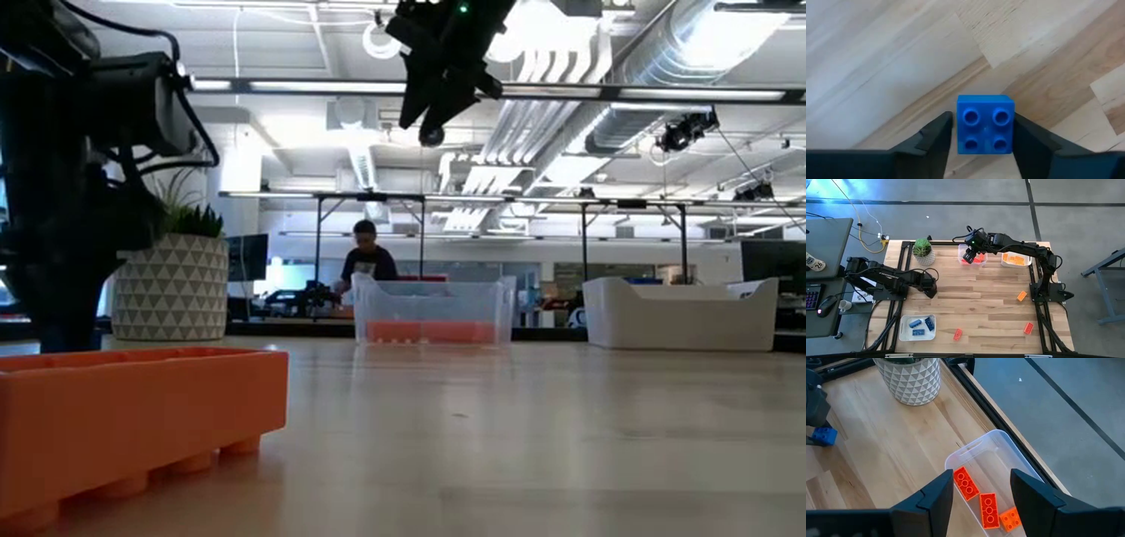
[INFO] the blue block seen at 823,437 axial distance ahead of gripper: 20.6 cm
[INFO] the blue block seen at 823,437 left/right of gripper: Left
